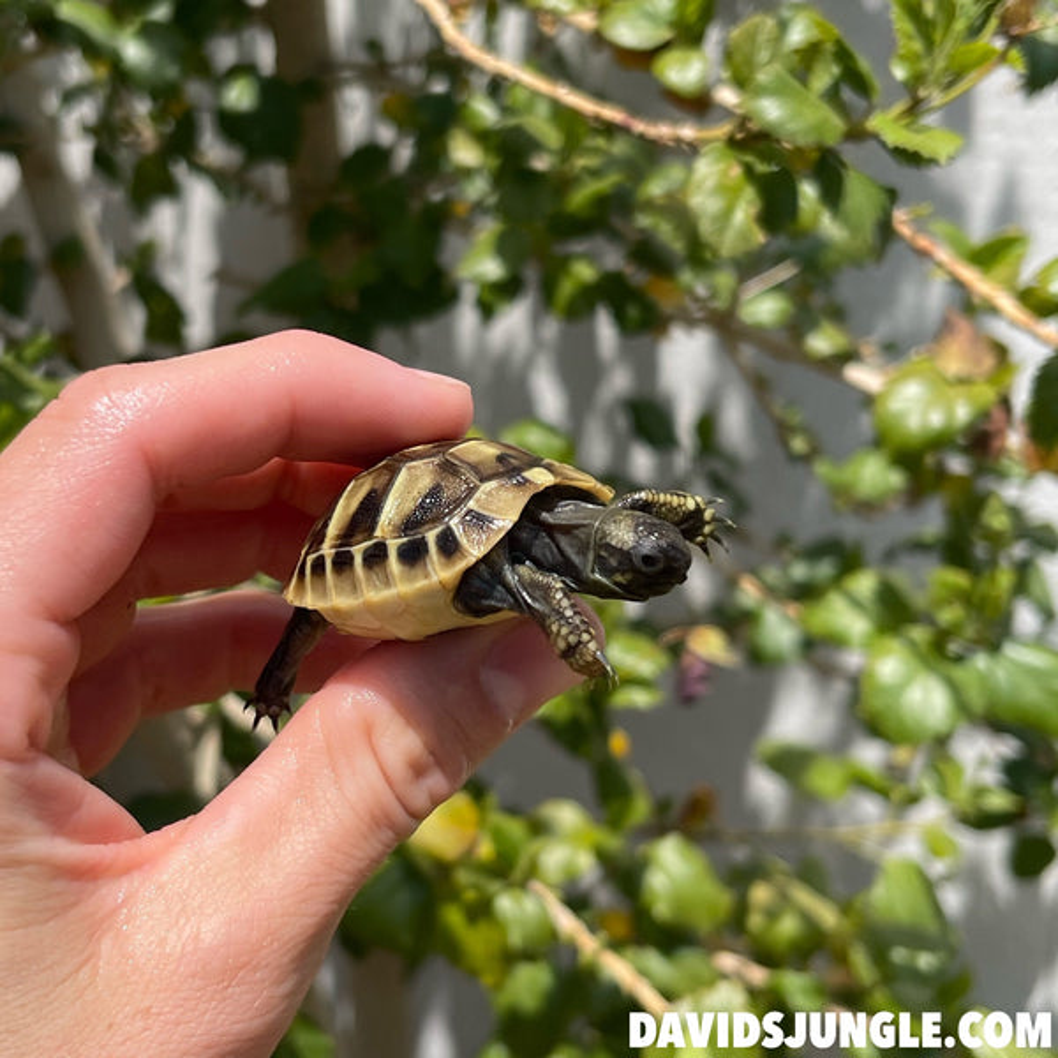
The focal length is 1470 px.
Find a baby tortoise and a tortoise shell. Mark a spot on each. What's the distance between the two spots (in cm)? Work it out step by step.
Baby tortoise: pixel (480, 552), depth: about 17.2 cm
Tortoise shell: pixel (422, 535), depth: about 17.5 cm
Gap across the image: about 0.7 cm
Depth gap = 17.5 - 17.2 = 0.3 cm
Distance = sqrt(gap across the image^2 + depth gap^2) = sqrt(0.7^2 + 0.3^2) = 0.8 cm
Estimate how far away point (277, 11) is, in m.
0.242
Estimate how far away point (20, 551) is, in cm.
16.3
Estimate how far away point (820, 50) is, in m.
0.177
